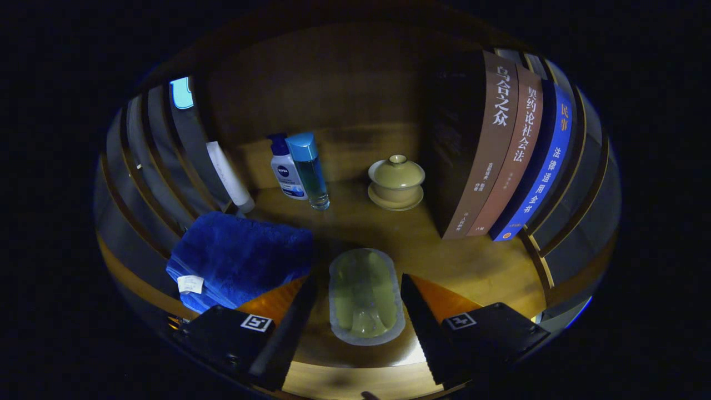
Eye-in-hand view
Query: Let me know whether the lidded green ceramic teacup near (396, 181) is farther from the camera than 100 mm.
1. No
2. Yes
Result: 2
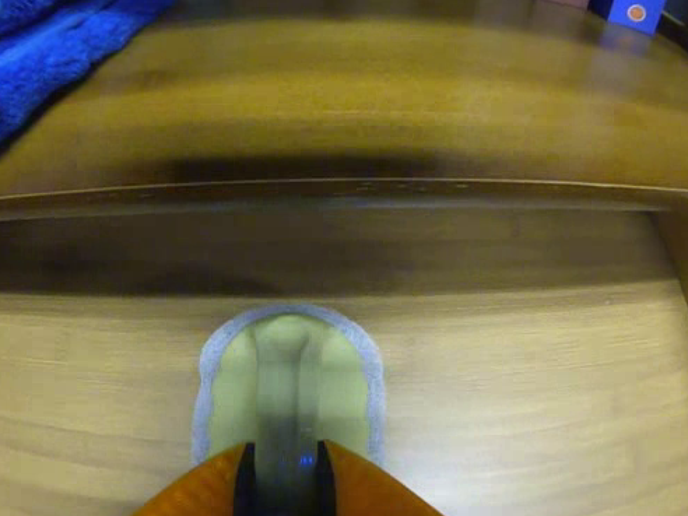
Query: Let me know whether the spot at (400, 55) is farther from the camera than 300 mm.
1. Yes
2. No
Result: 2
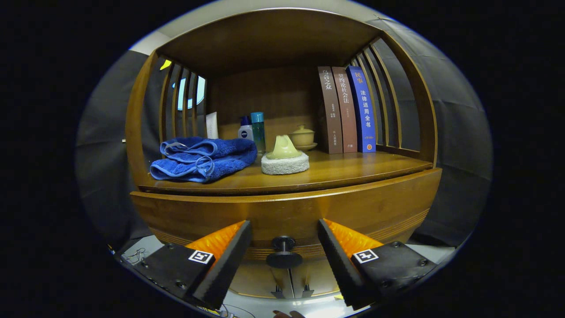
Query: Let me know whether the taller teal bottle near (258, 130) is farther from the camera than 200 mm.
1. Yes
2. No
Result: 1
